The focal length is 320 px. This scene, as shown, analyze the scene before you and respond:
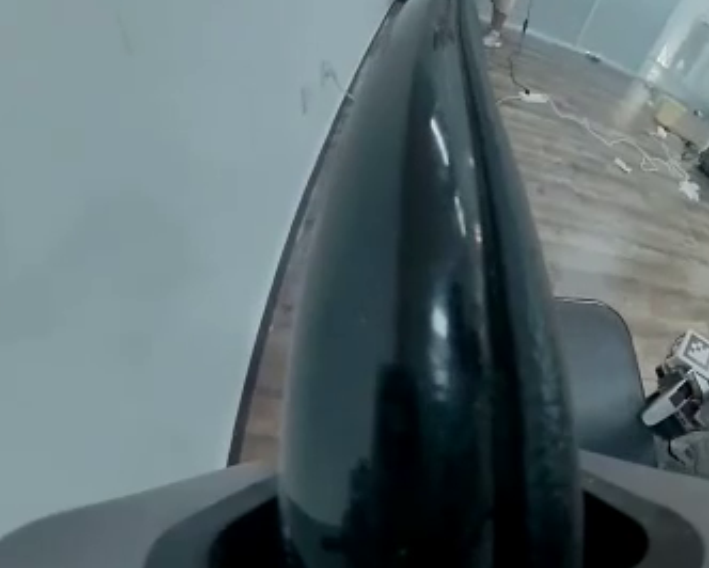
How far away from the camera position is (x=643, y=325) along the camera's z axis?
0.849 meters

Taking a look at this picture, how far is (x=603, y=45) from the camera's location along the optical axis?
2.342 metres

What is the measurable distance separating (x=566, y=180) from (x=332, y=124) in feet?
3.460

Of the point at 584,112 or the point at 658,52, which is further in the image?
the point at 658,52

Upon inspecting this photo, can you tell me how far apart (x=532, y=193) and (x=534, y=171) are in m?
0.162

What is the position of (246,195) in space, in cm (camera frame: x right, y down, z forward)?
(-23.3, -18.8, 68.7)

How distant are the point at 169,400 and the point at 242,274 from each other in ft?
1.050

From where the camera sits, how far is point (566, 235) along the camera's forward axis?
3.379 ft

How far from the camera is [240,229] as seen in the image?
691 millimetres

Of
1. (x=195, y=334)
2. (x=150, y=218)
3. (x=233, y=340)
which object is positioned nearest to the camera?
(x=150, y=218)

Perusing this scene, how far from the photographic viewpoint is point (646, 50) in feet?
6.976

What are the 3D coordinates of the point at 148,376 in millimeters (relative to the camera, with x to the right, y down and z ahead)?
(-299, 128, 432)

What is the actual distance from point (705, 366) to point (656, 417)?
0.385 ft

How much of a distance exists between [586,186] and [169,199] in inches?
61.18

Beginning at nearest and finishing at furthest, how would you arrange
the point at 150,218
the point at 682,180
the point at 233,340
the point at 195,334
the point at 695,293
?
the point at 150,218 → the point at 195,334 → the point at 233,340 → the point at 695,293 → the point at 682,180

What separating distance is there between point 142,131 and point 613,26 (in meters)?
4.207

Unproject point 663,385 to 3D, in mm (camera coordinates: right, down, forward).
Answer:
(500, 169, 364)

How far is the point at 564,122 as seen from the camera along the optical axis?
1518 millimetres

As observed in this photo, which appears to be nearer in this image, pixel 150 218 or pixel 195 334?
pixel 150 218

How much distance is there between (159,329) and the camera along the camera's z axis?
45.5cm

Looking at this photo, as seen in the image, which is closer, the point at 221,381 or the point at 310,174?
the point at 221,381

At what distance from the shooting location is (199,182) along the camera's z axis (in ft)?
1.660

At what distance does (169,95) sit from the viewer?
0.380 meters
